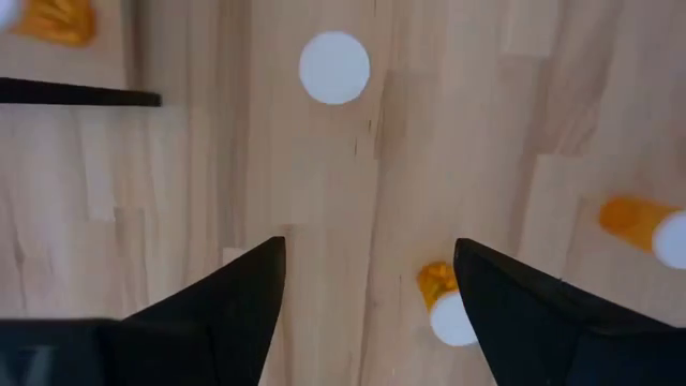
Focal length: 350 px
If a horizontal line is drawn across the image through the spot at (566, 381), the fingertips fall above it.
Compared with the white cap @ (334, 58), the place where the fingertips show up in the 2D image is lower.
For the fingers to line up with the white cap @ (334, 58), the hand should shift 1.7 centimeters left.
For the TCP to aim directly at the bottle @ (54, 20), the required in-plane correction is 19.1 centimeters left and 8.5 centimeters up.
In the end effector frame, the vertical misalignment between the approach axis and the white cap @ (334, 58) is 6.3 centimeters up.
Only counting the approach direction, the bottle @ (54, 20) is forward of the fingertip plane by 14.0 centimeters.
